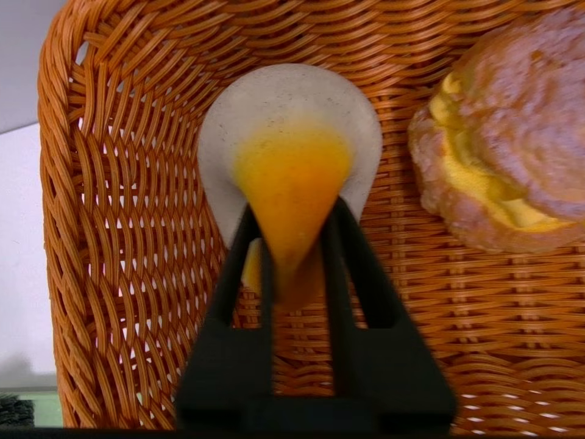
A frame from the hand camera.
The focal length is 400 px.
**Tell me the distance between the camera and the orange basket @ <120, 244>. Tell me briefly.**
Around 14.9cm.

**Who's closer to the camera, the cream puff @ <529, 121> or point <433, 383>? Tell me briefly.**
Point <433, 383>, by the look of it.

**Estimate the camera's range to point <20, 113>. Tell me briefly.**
I'd say 23.5cm.

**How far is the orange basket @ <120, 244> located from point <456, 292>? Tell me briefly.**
The distance is about 14.2cm.

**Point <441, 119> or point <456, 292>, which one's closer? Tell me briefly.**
Point <441, 119>, by the look of it.

